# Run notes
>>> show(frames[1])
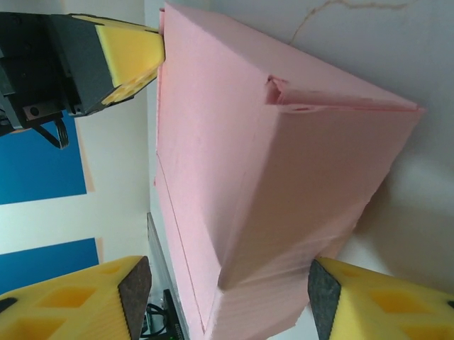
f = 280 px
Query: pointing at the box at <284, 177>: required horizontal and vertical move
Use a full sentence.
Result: To center the box at <284, 177> on the tool axis, the gripper moves 1.2 cm right and 4.3 cm up.
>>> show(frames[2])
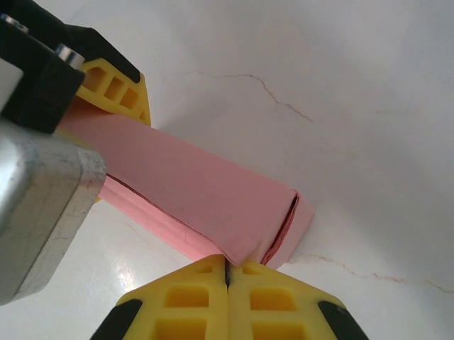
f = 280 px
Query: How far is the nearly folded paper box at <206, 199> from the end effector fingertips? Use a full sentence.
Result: The nearly folded paper box at <206, 199> lies roughly 2.5 cm from the fingertips.
